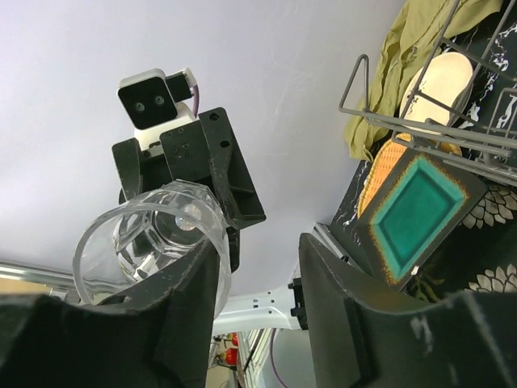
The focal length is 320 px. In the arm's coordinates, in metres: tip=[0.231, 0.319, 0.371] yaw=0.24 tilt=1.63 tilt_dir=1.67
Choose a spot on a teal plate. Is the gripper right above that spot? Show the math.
Teal plate: pixel (426, 196)
Spot straight below the gripper: (257, 238)
Error right in the picture ≈ -0.081 m (as if seen from straight overhead; perspective puts the point's pixel right of the landing spot)
Error up in the picture ≈ 0.261 m
Picture right, in the arm's axes = (cos(yaw), sin(yaw)) = (cos(0.24), sin(0.24)) = (0.971, 0.238)
Picture up, in the arm's axes = (-sin(yaw), cos(yaw)) = (-0.238, 0.971)
Move = error right · picture right + error up · picture up = -0.081 · (0.971, 0.238) + 0.261 · (-0.238, 0.971) = (-0.141, 0.234) m
Target = tip + move = (0.231, 0.319) + (-0.141, 0.234) = (0.090, 0.553) m
Length of the move = √((-0.141)² + 0.234²) = 0.273 m
Lined up (within 0.02 m)? 0.273 ≥ 0.02, so no
